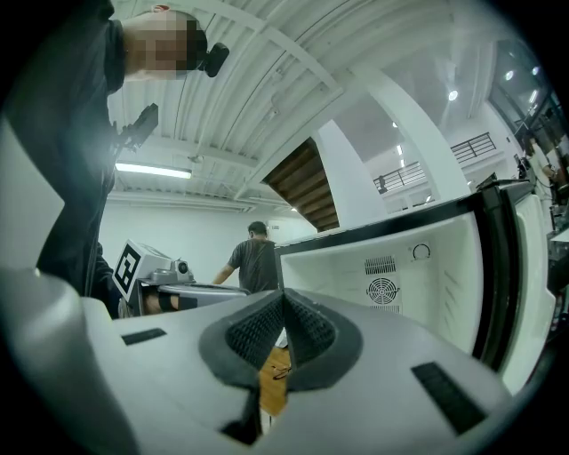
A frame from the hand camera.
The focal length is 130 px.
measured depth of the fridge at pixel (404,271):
28.2 centimetres
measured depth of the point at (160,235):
238.9 centimetres
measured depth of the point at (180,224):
269.6 centimetres
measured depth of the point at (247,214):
382.1 centimetres
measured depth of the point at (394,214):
16.7 centimetres
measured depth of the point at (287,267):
34.6 centimetres
